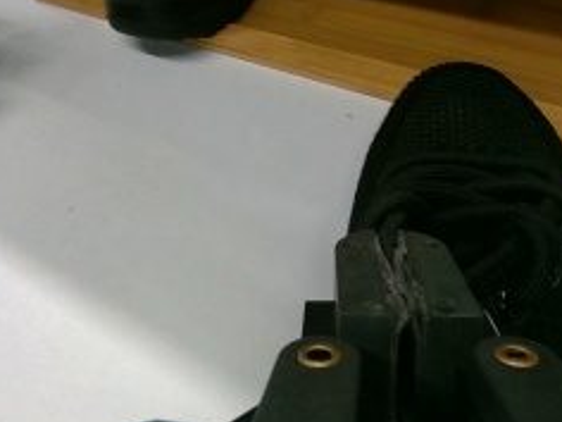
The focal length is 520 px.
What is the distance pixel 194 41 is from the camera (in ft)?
1.190

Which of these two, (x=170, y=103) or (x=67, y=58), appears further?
(x=67, y=58)

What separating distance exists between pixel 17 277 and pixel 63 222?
0.036 meters

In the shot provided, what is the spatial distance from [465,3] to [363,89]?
97 millimetres

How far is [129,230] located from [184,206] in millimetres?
30

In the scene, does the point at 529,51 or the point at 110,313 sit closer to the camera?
the point at 110,313

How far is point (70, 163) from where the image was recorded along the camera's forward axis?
1.050 feet

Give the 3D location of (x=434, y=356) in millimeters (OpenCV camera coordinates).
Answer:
(23, 22, 75)

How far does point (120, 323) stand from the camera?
24.4cm

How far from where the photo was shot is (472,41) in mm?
299

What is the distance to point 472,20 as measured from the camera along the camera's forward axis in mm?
311

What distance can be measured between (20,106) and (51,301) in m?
0.167

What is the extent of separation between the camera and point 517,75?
0.274m

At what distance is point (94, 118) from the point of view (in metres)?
0.341

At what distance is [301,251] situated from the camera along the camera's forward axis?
9.60 inches

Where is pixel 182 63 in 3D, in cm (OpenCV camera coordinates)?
(-6.4, -9.7, 35.6)

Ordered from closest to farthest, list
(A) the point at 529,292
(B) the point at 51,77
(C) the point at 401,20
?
1. (A) the point at 529,292
2. (C) the point at 401,20
3. (B) the point at 51,77
